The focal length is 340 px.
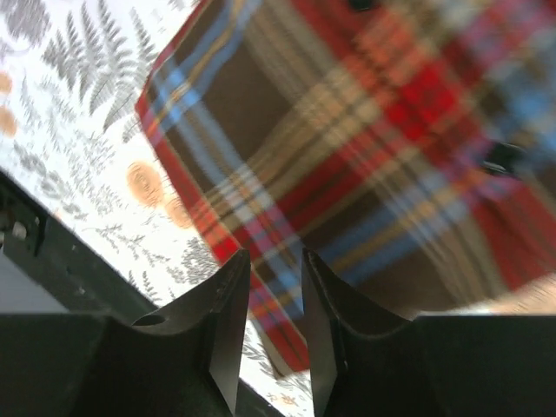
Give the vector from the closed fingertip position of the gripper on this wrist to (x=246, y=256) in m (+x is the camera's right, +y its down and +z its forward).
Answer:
(-0.011, -0.002, -0.015)

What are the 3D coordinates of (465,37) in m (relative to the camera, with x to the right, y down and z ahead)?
(0.063, -0.059, 0.113)

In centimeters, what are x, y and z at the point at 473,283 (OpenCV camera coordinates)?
(8.3, 3.0, 14.4)

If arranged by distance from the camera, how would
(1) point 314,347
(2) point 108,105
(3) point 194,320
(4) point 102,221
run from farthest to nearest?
1. (4) point 102,221
2. (2) point 108,105
3. (1) point 314,347
4. (3) point 194,320

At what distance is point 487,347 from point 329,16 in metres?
0.133

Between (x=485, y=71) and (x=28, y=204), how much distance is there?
42.6cm

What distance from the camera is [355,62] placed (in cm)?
13.2

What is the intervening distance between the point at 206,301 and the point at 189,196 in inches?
4.69

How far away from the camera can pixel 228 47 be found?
158 millimetres

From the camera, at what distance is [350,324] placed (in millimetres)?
71

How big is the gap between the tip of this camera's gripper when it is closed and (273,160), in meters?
0.046

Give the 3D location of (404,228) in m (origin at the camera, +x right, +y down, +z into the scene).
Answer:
(0.054, 0.007, 0.146)

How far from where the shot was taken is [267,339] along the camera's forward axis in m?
0.189

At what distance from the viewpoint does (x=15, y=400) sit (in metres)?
0.029

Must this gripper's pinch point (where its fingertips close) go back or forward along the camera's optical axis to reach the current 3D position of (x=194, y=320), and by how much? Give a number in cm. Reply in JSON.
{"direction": "back", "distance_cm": 7.5}

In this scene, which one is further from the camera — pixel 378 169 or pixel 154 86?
pixel 154 86

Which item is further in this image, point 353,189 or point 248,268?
point 353,189

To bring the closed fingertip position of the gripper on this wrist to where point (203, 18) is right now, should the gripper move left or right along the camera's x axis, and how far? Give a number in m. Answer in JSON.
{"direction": "left", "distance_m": 0.035}

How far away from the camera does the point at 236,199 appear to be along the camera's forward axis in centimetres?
17.9

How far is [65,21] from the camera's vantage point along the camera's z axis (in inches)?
10.31

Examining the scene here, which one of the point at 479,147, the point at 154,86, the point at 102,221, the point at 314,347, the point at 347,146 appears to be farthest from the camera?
the point at 102,221

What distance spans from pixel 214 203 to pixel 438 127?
0.116 m

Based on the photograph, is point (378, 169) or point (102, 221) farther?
point (102, 221)

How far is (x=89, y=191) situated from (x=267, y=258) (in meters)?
0.231

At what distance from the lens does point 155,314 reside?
0.257ft

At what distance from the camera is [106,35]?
0.252 meters
